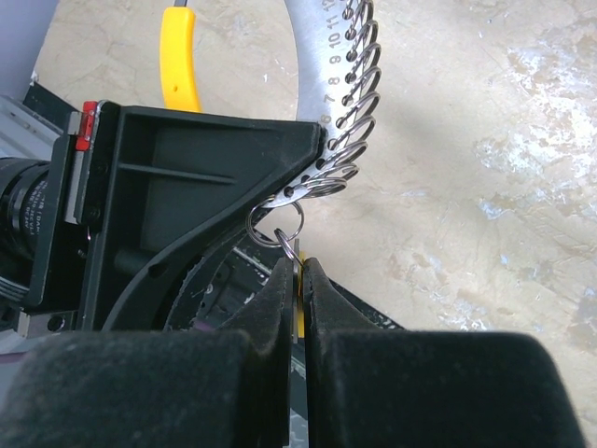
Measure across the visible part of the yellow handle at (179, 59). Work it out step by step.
Physical span: about 1.6 cm
Edge pixels: (159, 61), (193, 58)
Apparent span = sqrt((193 - 159)^2 + (61 - 58)^2) = 34 px
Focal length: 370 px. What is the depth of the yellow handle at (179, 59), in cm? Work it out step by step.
Distance = focal length * physical span / apparent span = 370 * 1.6 / 34 = 17.4 cm
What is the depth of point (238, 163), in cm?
13.9
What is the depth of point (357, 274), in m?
0.38
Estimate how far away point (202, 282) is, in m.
0.17
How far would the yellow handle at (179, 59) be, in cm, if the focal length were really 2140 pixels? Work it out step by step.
Distance = focal length * physical span / apparent span = 2140 * 1.6 / 34 = 100.7 cm
